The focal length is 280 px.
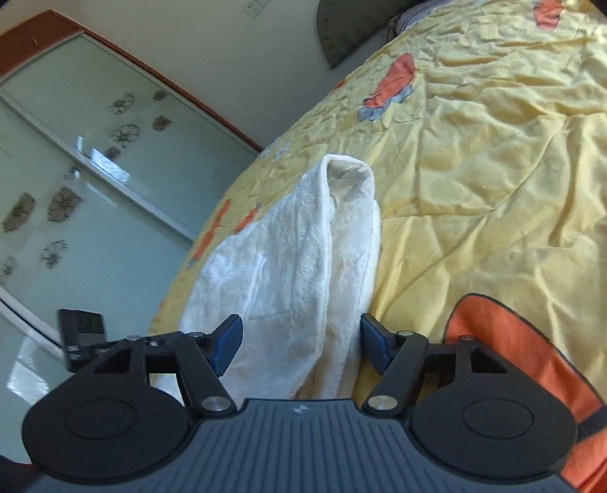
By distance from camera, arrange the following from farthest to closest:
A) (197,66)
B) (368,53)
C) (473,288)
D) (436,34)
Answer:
(197,66) → (368,53) → (436,34) → (473,288)

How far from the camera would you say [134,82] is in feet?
4.148

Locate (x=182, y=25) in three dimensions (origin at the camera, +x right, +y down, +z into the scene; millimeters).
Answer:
(-659, -1281, 1099)

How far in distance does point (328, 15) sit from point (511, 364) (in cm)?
143.1

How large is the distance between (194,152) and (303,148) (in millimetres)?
1166

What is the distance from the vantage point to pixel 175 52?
1.247 m

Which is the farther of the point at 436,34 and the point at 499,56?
the point at 436,34

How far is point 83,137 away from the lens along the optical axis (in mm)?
1007

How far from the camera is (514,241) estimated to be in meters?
0.101

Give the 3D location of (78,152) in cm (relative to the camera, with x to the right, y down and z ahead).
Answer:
(-104.7, -48.4, 97.4)

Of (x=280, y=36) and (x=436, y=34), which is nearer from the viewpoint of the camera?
(x=436, y=34)

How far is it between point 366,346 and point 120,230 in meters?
1.269

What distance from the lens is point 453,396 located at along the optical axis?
54 mm

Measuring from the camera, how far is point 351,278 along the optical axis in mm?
137

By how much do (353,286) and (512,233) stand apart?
82 millimetres

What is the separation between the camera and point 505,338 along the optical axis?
0.084m

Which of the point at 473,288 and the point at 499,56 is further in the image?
the point at 499,56

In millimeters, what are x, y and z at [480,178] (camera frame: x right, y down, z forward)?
(104, -44, 137)

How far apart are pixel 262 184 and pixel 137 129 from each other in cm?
112.7

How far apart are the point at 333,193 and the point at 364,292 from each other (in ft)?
0.216

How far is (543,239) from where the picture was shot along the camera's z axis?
0.088 metres

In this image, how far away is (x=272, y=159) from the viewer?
2.241ft

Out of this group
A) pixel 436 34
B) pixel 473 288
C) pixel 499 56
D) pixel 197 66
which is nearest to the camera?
pixel 473 288
